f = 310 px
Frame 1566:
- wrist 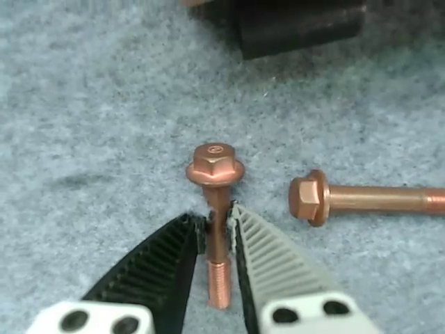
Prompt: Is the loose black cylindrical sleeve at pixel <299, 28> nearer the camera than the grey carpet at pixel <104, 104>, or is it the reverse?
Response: the loose black cylindrical sleeve

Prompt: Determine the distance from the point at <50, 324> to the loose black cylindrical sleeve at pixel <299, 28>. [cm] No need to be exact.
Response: 10 centimetres

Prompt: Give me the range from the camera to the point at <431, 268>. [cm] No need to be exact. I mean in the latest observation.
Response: 13 centimetres

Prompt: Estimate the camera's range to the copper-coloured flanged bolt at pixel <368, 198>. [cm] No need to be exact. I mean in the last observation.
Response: 11 centimetres

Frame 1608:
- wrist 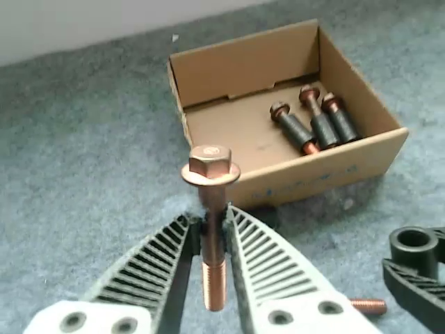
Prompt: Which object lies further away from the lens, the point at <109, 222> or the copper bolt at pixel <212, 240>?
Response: the point at <109, 222>

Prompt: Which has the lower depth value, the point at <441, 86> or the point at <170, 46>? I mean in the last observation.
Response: the point at <441, 86>

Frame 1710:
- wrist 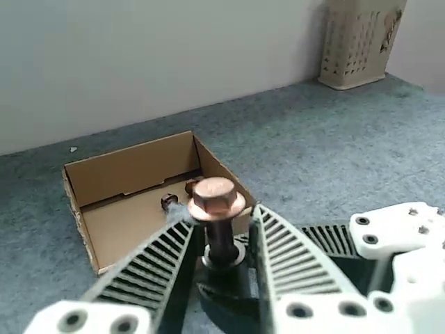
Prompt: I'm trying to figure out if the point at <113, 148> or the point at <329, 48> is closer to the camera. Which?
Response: the point at <113, 148>

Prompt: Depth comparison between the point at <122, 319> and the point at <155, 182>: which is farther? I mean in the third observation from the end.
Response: the point at <155, 182>

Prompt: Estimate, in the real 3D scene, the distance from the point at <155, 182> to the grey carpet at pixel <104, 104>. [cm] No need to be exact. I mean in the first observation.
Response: 3 centimetres

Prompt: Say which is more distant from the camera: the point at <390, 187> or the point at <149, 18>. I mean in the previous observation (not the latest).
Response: the point at <149, 18>

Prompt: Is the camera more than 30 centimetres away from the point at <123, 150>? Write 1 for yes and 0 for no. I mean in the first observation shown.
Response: 0

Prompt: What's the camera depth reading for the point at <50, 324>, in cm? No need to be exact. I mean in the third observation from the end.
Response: 7 centimetres

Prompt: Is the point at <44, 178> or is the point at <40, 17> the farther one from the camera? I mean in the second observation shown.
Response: the point at <40, 17>

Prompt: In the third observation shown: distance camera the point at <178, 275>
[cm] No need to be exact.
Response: 9 centimetres

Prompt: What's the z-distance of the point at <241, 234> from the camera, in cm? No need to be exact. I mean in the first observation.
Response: 11 centimetres

